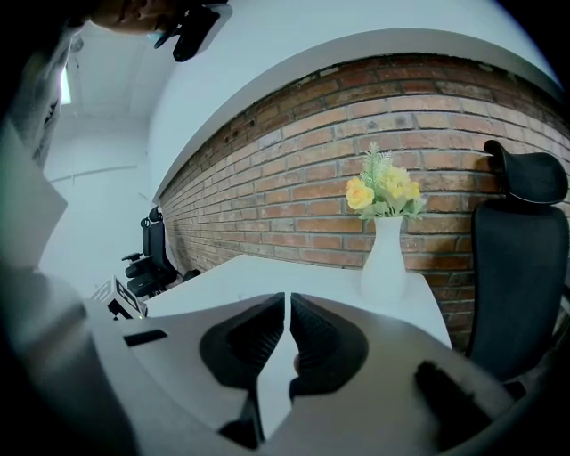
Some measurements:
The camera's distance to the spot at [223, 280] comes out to 48.5 centimeters.
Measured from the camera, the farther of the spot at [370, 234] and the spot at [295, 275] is the spot at [295, 275].
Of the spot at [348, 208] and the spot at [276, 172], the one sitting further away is the spot at [276, 172].
